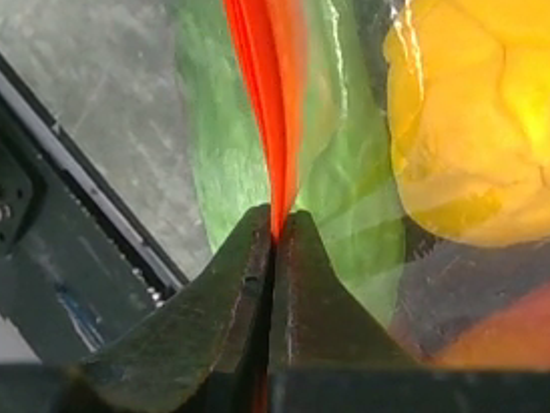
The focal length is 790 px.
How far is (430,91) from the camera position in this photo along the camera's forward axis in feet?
0.522

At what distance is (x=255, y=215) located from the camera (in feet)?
0.456

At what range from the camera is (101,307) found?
0.496m

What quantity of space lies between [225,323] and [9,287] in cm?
49.4

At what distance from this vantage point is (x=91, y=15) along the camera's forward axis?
0.453 m

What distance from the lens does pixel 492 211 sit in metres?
0.162

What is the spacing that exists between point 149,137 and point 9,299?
0.613 ft

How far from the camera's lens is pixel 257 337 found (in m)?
0.092

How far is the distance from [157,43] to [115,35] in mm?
34

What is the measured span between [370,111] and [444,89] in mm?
16

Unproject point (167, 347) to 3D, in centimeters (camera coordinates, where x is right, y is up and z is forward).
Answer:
(-1.1, -1.5, 8.5)

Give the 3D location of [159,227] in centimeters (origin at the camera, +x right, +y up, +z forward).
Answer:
(-6.5, -1.1, 45.3)

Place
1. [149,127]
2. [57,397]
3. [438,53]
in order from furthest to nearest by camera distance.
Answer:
[149,127] → [438,53] → [57,397]

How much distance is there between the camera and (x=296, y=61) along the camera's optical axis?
12.0 cm

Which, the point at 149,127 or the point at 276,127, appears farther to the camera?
the point at 149,127

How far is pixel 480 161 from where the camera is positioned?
0.158m

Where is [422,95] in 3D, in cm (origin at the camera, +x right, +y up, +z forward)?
(3.0, 2.3, 16.0)

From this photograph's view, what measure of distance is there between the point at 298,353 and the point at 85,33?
0.411 meters

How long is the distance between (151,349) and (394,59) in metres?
0.098

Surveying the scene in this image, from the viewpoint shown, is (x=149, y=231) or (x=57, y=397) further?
(x=149, y=231)

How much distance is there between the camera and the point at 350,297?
100mm

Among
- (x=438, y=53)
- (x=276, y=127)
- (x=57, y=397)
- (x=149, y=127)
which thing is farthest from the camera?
(x=149, y=127)
